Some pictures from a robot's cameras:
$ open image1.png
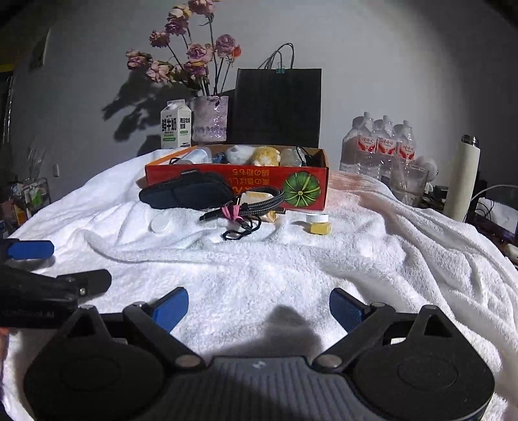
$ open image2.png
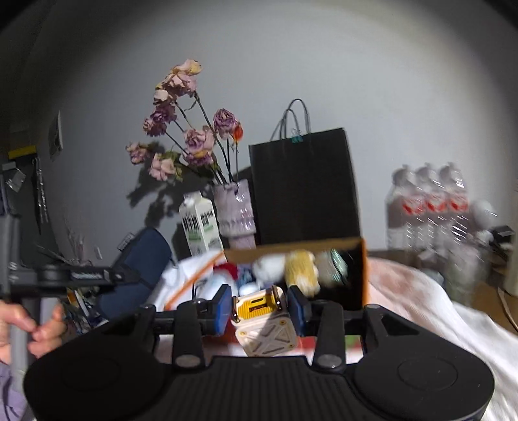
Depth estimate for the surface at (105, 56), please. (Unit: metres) ~0.823 metres.
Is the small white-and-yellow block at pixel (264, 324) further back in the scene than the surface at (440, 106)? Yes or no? No.
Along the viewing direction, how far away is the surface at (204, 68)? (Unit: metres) ~0.641 metres.
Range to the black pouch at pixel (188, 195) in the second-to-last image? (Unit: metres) ~0.306 metres.
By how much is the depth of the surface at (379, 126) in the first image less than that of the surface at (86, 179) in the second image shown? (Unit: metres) 0.577 metres.
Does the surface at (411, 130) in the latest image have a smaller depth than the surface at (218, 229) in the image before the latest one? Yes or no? No.
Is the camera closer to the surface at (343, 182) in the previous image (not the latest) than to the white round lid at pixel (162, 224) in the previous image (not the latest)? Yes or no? No.
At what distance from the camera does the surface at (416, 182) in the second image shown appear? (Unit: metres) ~0.496 metres.
